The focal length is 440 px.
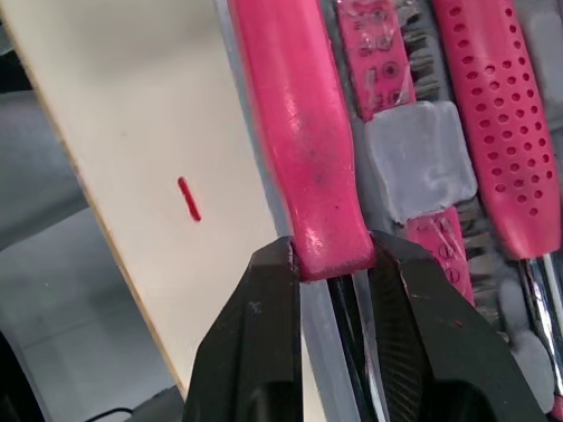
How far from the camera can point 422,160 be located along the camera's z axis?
0.123 meters

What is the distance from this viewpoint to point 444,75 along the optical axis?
126 millimetres

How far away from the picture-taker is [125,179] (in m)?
0.156

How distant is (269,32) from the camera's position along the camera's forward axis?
89mm

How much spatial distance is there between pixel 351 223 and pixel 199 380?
4.4 cm

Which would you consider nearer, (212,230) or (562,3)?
(562,3)

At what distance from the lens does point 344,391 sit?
12.6 cm

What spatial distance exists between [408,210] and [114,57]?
0.110 m

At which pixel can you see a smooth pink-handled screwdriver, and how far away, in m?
(293, 112), 0.090 m

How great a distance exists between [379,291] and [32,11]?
0.152 m

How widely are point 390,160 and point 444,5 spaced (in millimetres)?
45

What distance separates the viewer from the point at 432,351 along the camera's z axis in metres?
0.061

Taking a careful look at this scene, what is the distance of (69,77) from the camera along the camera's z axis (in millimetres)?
155

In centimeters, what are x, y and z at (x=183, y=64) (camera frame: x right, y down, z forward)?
(-3.2, -4.9, 14.7)

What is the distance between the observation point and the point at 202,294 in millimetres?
156

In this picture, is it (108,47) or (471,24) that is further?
(108,47)

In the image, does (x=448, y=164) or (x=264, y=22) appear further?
(x=448, y=164)

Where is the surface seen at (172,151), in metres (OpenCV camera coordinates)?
(-0.037, -0.020, 0.151)
